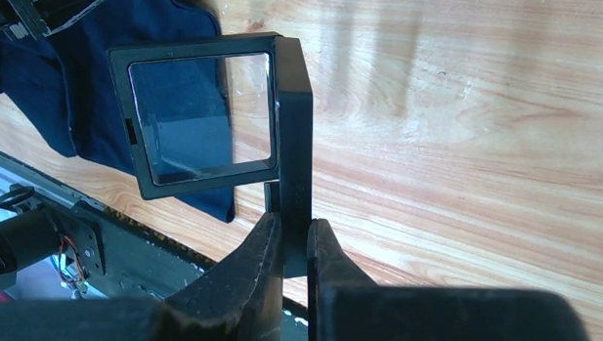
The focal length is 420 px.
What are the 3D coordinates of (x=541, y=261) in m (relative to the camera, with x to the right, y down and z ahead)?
(0.125, 0.047, 0.213)

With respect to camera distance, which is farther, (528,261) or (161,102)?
(528,261)

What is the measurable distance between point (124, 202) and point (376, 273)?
28.3 cm

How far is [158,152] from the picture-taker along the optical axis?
0.182 m

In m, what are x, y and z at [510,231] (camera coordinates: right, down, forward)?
(0.111, 0.032, 0.218)

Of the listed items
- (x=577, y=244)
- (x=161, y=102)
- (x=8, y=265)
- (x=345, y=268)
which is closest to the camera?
(x=345, y=268)

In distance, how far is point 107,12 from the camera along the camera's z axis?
1.104ft

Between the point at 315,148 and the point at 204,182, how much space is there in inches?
3.94

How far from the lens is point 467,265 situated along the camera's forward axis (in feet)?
0.782

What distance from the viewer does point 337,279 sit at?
8.7 centimetres

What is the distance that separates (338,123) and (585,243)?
0.145 meters

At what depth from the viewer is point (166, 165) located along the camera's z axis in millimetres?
185

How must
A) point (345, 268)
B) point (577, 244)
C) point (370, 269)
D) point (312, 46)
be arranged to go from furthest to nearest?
1. point (370, 269)
2. point (312, 46)
3. point (577, 244)
4. point (345, 268)

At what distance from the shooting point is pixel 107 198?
45.7 centimetres

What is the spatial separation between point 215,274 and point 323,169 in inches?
7.41

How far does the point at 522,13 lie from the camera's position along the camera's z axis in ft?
0.599

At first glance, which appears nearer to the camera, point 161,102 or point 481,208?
point 161,102

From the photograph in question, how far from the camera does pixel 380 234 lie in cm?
26.6

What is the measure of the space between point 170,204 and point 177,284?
0.310ft

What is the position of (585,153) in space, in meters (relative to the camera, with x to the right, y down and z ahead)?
(0.130, -0.008, 0.186)

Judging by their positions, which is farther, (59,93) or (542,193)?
(59,93)

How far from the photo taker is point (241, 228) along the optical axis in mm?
343

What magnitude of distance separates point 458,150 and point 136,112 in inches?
6.24
